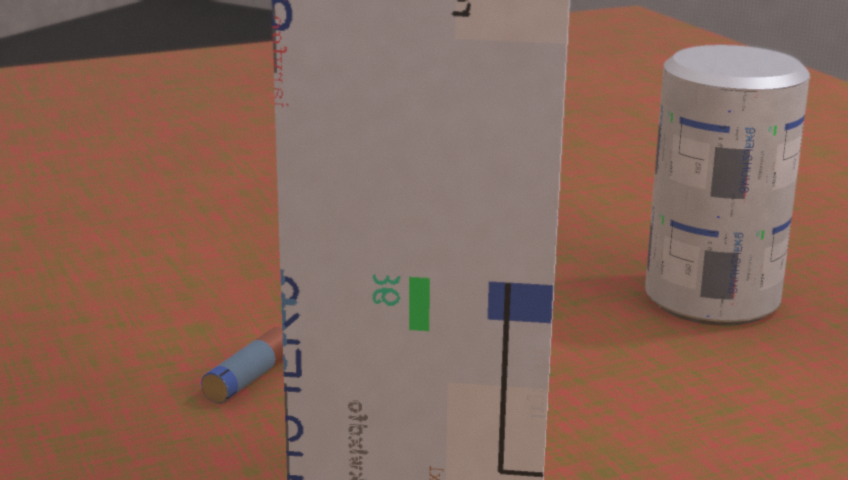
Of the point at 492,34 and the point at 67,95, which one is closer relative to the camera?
the point at 492,34

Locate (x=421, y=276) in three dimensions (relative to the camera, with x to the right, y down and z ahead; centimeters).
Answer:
(-0.1, 1.0, 38.0)

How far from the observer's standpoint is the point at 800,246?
0.72 m

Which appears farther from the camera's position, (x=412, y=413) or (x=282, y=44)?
(x=412, y=413)

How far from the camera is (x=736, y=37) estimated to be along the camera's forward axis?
358.7 centimetres

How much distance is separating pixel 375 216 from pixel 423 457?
0.08m

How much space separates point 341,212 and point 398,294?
30 mm

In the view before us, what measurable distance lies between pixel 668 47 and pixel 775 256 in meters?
0.54

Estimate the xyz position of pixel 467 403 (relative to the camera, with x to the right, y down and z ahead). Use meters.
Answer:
(0.013, 0.049, 0.394)

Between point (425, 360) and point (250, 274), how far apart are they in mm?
304

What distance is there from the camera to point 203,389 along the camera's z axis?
1.830 feet

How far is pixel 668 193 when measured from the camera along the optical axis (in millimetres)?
621

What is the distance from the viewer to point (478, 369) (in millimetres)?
389

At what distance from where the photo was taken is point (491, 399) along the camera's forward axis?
0.39 metres

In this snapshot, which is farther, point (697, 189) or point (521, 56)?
point (697, 189)

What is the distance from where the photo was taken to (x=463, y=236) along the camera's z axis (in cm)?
37.4

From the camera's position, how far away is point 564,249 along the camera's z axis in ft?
2.35

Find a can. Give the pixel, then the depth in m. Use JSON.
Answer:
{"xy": [725, 182], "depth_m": 0.600}
